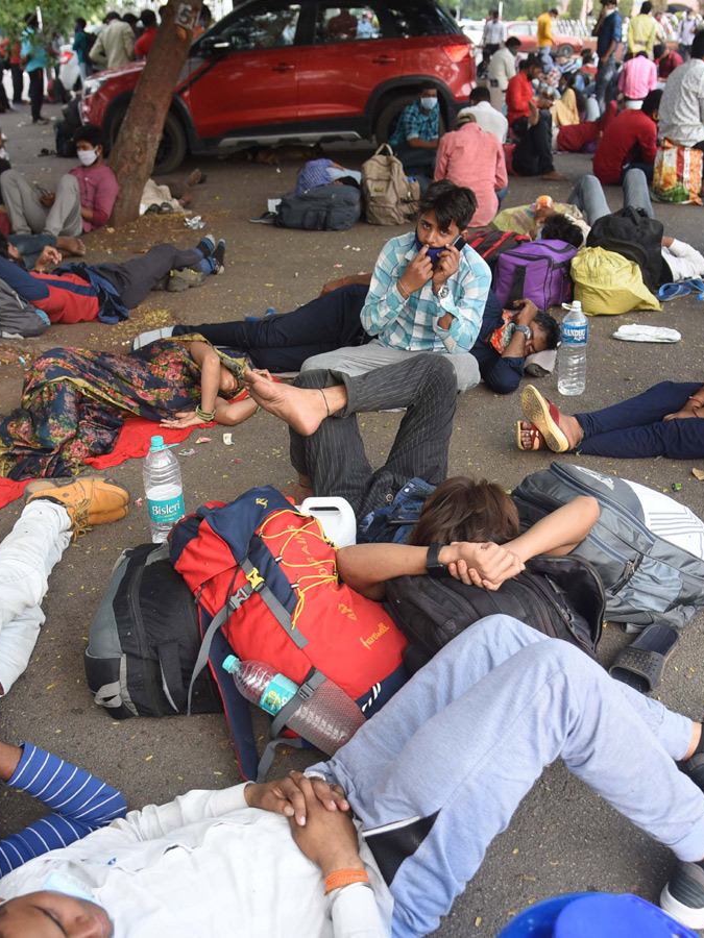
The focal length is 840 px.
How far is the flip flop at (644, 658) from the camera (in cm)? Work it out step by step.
Opposite edges: (662, 623), (631, 687)
Physical size ≈ 22.8 cm
Apparent size = √((662 − 631)² + (687 − 623)²) = 71 px
Depth = focal length × physical size / apparent size = 840 × 22.8 / 71 = 269.7 cm
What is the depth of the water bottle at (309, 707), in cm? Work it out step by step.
Opposite edges: (231, 655), (350, 738)
Physical size ≈ 40.5 cm
Apparent size = √((350 − 231)² + (738 − 655)²) = 145 px
Depth = focal length × physical size / apparent size = 840 × 40.5 / 145 = 234.6 cm
